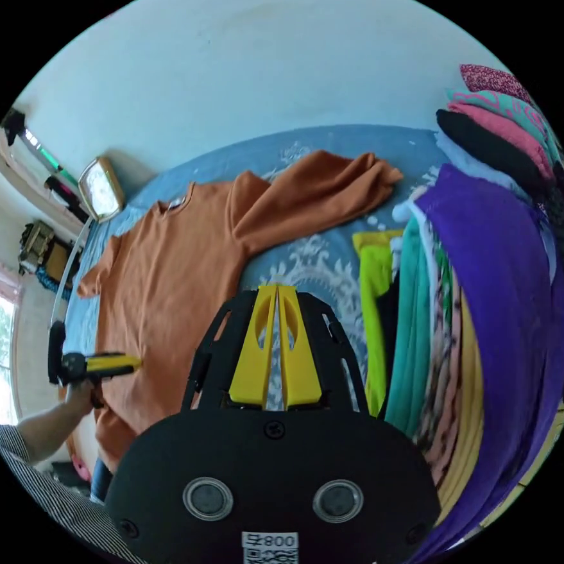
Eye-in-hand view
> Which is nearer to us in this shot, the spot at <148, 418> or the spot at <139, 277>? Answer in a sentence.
Of the spot at <148, 418> and the spot at <139, 277>, the one in front from the camera's view is the spot at <148, 418>.
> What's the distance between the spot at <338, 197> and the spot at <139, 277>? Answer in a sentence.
A straight line from the spot at <338, 197> to the spot at <139, 277> would be 26.6 inches long.
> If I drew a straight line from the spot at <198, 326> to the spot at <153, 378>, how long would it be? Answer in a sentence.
Taking depth into account, the spot at <198, 326> and the spot at <153, 378> are 7.9 inches apart.
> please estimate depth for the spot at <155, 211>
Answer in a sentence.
The spot at <155, 211> lies at roughly 24.6 inches from the camera.
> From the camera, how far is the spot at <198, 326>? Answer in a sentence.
The range from the camera to the spot at <198, 326> is 14.9 inches.
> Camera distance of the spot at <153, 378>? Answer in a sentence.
Relative to the camera, the spot at <153, 378> sits at a depth of 13.6 inches.
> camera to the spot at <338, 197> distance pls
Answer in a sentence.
Seen from the camera, the spot at <338, 197> lies at a depth of 15.7 inches.
